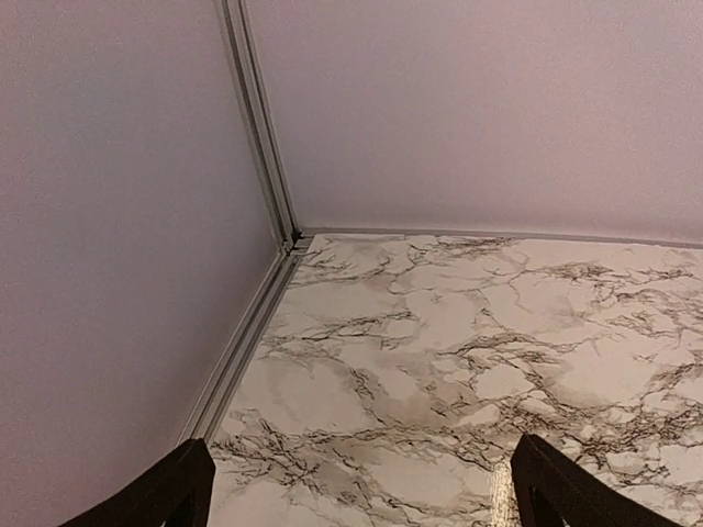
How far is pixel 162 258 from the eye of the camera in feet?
1.145

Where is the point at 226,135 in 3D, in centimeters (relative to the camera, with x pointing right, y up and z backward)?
(-17.6, 18.1, -45.3)

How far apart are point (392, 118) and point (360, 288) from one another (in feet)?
0.759

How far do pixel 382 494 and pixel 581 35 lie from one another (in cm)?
54.0

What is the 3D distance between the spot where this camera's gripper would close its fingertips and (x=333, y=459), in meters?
0.231

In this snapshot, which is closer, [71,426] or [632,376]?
[71,426]

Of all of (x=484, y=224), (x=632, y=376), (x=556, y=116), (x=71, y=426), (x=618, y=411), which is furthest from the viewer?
(x=484, y=224)

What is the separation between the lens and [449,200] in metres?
0.529

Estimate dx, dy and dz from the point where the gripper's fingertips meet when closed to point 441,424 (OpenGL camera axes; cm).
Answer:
(7.3, -8.4, -21.4)

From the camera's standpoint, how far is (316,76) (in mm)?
453

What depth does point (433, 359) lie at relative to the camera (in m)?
0.365

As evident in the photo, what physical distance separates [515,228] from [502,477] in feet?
1.231

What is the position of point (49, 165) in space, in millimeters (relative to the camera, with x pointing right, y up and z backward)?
(-239, 82, -210)

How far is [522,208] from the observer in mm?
506

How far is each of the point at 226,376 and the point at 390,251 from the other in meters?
0.272

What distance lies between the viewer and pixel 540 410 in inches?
11.71

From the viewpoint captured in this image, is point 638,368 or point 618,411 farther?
point 638,368

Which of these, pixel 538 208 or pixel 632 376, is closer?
pixel 632 376

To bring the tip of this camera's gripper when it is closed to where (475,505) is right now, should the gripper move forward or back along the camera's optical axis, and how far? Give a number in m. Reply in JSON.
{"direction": "forward", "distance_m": 0.151}

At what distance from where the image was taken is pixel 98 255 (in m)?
0.268

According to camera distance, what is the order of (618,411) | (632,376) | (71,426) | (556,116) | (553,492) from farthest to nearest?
1. (556,116)
2. (632,376)
3. (618,411)
4. (71,426)
5. (553,492)

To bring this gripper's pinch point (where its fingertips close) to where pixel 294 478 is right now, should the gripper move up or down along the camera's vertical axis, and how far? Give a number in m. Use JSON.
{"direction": "down", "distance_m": 0.125}

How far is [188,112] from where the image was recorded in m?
0.371

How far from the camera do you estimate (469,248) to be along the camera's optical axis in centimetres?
49.5

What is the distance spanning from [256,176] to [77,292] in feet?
1.123

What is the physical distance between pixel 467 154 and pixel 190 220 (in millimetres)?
367

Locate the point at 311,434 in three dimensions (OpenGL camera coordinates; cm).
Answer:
(-4.3, -15.0, -31.7)
